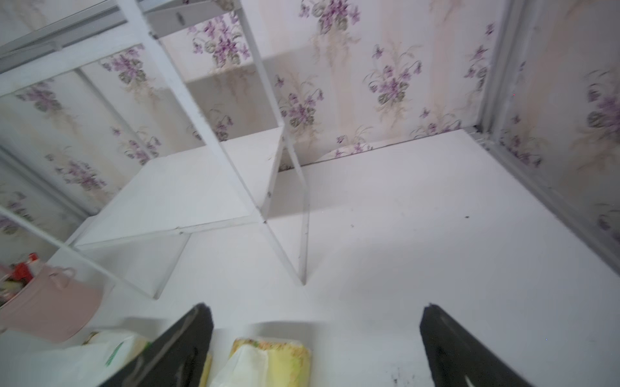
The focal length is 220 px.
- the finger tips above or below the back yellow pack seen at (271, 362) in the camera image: Above
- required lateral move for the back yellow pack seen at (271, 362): Left
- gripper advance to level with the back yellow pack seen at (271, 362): 0.075 metres
